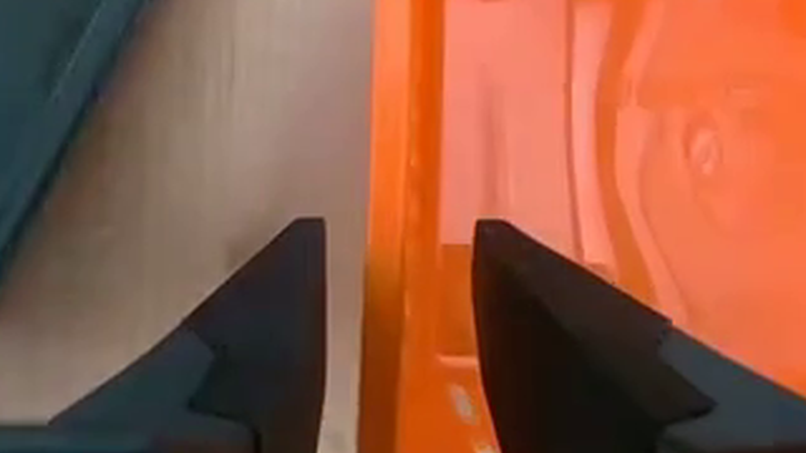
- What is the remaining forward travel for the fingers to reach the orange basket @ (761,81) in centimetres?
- 5.6 centimetres
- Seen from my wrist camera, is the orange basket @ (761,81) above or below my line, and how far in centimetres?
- up: 1.0 centimetres
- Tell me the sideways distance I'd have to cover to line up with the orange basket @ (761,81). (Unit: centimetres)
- right: 7.4 centimetres
